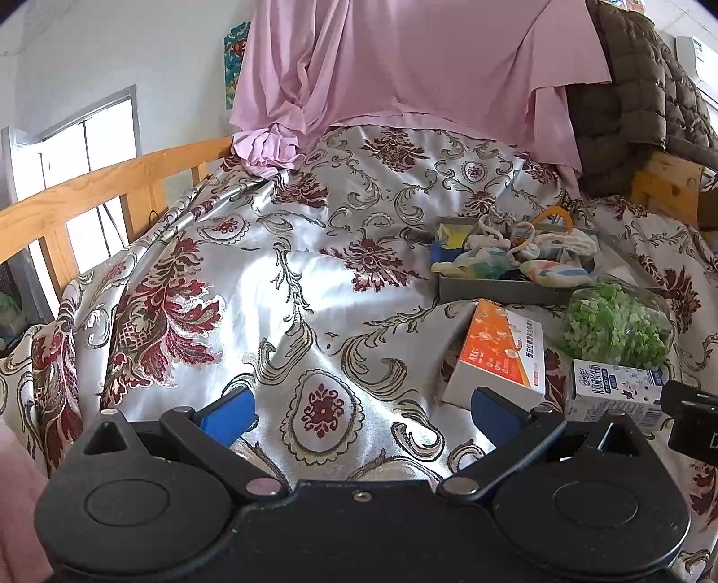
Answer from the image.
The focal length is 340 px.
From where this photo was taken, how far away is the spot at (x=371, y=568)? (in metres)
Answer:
0.041 m
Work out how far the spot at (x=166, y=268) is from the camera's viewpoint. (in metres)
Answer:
0.302 m
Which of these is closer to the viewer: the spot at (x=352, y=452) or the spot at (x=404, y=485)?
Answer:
the spot at (x=404, y=485)
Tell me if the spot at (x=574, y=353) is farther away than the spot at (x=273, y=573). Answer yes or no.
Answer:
yes
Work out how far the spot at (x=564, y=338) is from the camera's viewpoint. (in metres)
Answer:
0.344 m
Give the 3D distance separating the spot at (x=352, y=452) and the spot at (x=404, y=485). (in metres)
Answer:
0.155 m
